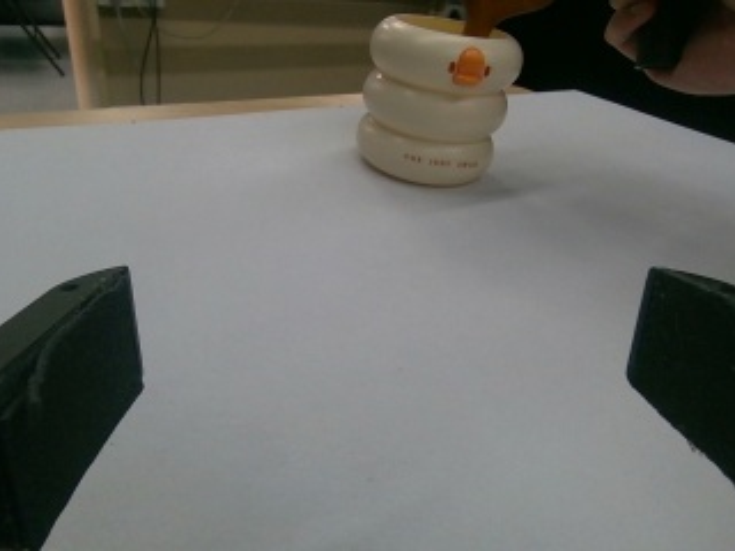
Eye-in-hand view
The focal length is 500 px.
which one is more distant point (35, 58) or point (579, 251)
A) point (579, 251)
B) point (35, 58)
B
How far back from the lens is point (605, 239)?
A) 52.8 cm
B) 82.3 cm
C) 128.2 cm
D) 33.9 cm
D
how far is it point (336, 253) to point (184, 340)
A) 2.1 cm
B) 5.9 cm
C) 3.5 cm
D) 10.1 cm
D
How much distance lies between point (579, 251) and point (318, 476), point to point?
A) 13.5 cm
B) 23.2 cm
B
